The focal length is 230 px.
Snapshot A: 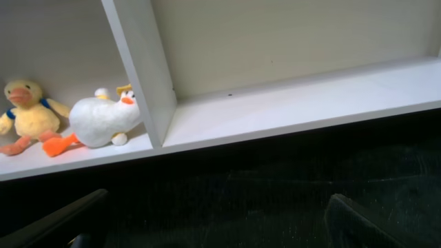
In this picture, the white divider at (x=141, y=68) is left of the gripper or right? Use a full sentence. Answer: With respect to the fingers, the white divider at (x=141, y=68) is located on the left.
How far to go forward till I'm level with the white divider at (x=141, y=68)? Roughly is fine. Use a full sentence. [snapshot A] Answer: The forward offset of the white divider at (x=141, y=68) from the gripper's fingertips along the approach axis is 218 mm.
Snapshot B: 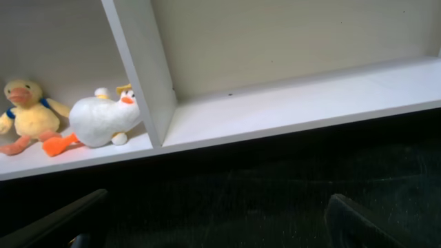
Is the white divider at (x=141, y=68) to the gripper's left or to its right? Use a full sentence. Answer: To grasp the white divider at (x=141, y=68), the jaws have to slide left.
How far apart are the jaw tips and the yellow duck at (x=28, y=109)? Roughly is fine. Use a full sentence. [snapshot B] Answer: From the fingertips, the distance to the yellow duck at (x=28, y=109) comes to 442 mm.
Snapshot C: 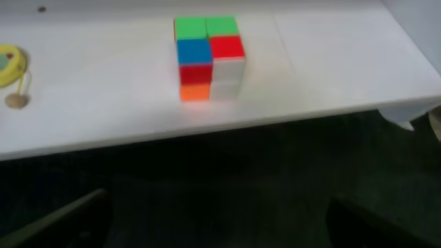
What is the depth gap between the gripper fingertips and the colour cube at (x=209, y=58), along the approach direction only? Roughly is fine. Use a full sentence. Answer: Only counting the approach direction, the colour cube at (x=209, y=58) is forward of the fingertip plane by 103 mm.
